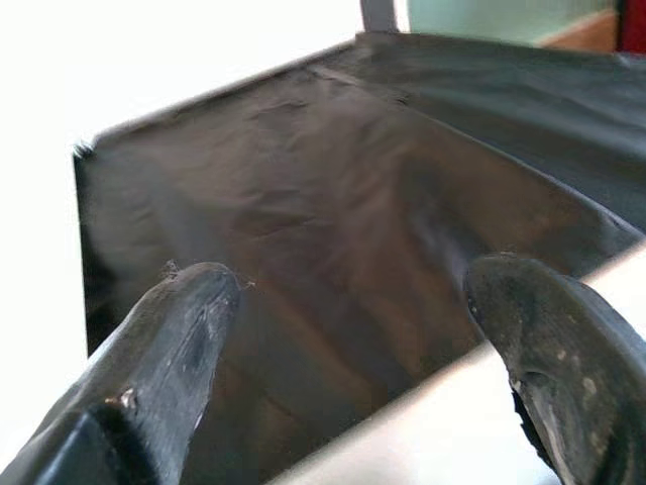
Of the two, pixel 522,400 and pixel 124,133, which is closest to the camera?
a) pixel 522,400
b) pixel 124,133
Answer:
a
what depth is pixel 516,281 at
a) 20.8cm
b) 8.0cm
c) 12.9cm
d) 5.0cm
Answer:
b
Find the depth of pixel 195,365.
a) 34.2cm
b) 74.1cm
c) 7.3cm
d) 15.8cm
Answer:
c
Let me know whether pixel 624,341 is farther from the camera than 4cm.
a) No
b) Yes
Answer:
b
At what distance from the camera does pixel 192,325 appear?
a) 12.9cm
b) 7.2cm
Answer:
b
